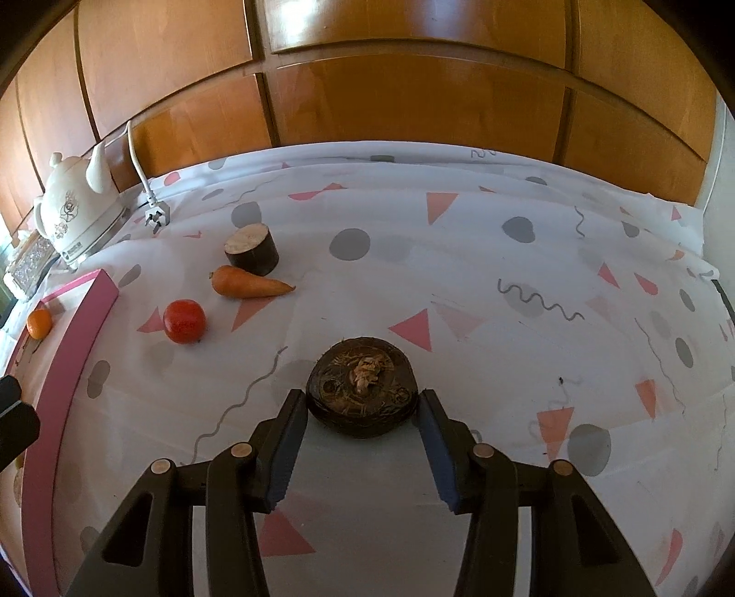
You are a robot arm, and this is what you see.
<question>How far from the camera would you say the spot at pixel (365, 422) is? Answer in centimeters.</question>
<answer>Around 11 centimeters.</answer>
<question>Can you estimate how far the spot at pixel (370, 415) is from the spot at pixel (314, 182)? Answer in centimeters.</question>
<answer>Roughly 26 centimeters.</answer>
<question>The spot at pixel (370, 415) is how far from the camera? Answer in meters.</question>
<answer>Around 0.11 meters.</answer>
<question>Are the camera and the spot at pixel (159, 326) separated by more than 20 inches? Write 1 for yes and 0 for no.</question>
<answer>0</answer>
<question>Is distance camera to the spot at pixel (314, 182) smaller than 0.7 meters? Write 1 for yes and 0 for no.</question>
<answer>1</answer>
